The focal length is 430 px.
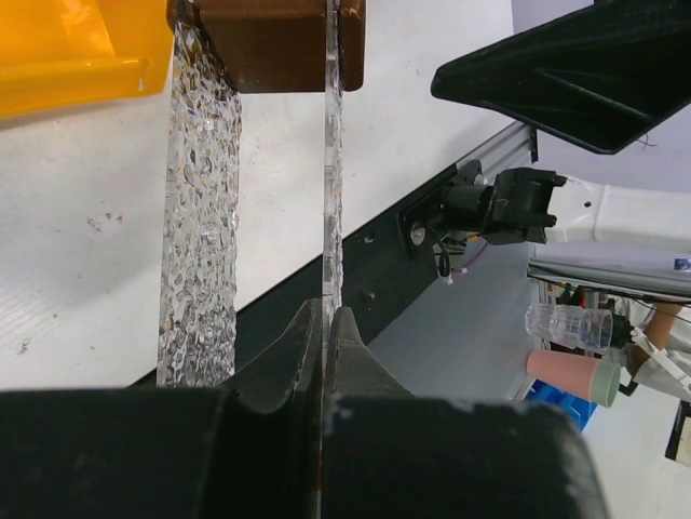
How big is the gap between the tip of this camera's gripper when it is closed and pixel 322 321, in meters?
0.03

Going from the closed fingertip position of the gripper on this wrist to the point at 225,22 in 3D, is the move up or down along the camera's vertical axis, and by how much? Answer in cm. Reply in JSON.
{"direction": "up", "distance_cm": 11.1}

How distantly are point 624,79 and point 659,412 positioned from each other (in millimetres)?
2303

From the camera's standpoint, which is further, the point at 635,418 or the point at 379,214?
the point at 635,418

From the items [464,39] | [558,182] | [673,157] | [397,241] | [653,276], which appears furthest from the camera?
[653,276]

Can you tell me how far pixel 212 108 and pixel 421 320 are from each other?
46.5cm

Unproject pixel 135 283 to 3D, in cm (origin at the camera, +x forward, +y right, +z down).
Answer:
(30.7, -15.1, 1.4)

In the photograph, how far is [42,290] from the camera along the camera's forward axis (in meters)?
0.27

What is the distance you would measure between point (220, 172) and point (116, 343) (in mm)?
191

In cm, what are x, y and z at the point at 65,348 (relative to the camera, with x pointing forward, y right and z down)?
(28.1, -18.6, 5.6)

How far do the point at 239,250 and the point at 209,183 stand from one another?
7.88 inches

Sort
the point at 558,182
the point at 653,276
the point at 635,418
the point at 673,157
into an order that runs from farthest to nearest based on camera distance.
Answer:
the point at 635,418
the point at 653,276
the point at 673,157
the point at 558,182

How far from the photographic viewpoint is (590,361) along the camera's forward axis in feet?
2.73

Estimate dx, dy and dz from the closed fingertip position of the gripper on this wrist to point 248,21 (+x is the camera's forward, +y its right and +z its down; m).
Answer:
(0.013, -0.031, -0.111)

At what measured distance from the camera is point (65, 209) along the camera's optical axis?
0.883 ft

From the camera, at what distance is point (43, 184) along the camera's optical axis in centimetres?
25.9

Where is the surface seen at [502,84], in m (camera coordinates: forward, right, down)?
(0.160, 0.060, -0.068)

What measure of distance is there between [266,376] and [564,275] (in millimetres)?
837

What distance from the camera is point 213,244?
0.17 m

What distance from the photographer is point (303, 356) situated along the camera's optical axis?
0.311ft

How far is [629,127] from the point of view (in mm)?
160

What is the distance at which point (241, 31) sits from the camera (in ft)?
0.55

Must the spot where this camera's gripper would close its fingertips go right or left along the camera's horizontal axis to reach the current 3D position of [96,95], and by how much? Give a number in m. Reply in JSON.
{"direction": "left", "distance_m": 0.137}

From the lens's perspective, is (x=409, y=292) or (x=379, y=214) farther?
(x=409, y=292)

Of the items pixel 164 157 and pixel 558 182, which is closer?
pixel 164 157

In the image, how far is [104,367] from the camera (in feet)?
0.98

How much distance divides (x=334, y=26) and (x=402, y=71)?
36.1 centimetres
